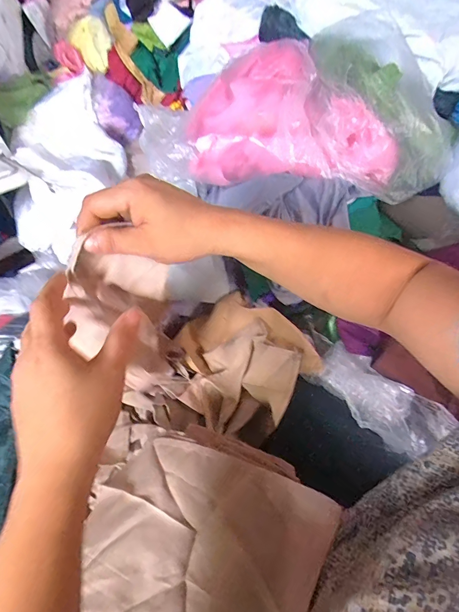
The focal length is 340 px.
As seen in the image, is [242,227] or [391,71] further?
[391,71]

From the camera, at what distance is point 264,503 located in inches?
14.97

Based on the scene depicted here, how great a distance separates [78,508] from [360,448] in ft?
1.49

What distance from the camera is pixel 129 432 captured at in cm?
56.2

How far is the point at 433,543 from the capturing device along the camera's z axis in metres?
0.22

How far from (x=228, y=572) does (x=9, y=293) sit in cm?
77.1

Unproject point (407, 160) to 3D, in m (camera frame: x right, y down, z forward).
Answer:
(0.292, -0.240, 0.562)

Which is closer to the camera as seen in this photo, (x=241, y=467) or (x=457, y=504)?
(x=457, y=504)

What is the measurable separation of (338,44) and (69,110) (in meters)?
0.84

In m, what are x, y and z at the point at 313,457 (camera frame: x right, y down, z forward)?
(0.137, 0.249, 0.560)

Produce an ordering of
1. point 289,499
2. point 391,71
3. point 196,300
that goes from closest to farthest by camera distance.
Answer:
1. point 289,499
2. point 391,71
3. point 196,300

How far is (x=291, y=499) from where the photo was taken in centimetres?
38.1

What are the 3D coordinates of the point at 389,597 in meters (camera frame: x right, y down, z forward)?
(0.100, 0.183, 0.214)

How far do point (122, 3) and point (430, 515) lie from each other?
1303 mm

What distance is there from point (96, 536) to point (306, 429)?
1.107ft

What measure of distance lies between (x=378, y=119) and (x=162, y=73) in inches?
31.14

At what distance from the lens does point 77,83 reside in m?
1.03

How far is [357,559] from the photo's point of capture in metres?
0.29

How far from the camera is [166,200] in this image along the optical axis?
27.7 centimetres

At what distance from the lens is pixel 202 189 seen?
771 mm

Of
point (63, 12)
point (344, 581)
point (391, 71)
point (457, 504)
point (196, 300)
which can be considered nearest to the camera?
point (457, 504)

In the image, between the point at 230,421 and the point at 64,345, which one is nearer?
the point at 64,345

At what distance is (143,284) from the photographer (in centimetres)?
32.1
